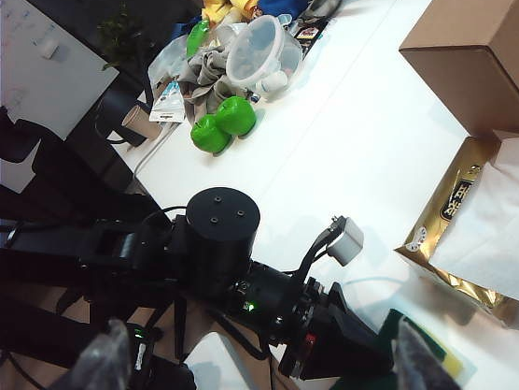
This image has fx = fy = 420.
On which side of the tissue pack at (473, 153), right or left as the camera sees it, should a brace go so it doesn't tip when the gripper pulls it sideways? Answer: Left.
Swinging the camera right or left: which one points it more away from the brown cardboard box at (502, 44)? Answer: Left.
